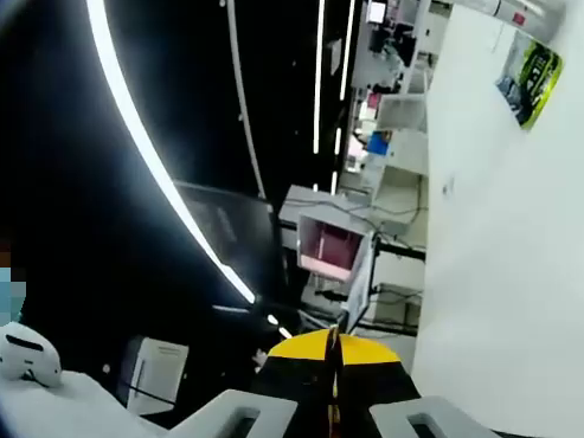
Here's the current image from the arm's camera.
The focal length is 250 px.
depth at the spot at (400, 220)	3.61 meters
depth at the spot at (322, 5)	3.33 meters
depth at the spot at (175, 262)	2.84 meters
depth at the spot at (339, 104)	5.24 meters
depth at the spot at (549, 188)	0.15 meters
depth at the spot at (463, 403)	0.19 meters
the spot at (327, 15) z-depth	3.81 meters
